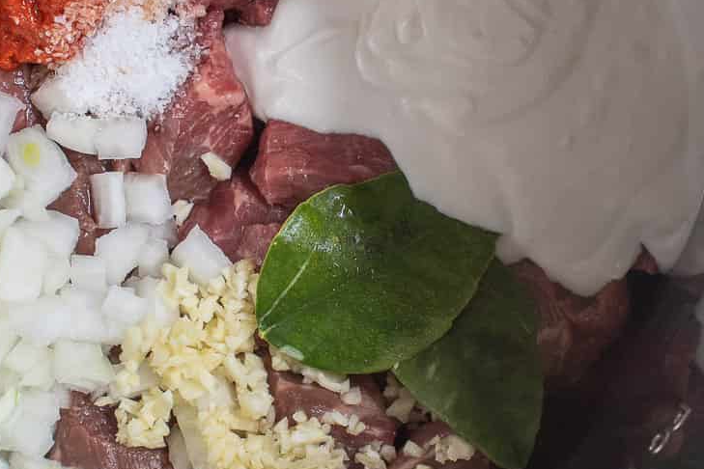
The real-world width of the green lime leaf at pixel (366, 275) is close to 4.4 cm.
The coarse salt is approximately 3.2 cm in width.
The green lime leaf at pixel (366, 275) lies at roughly 40.0 cm from the camera.
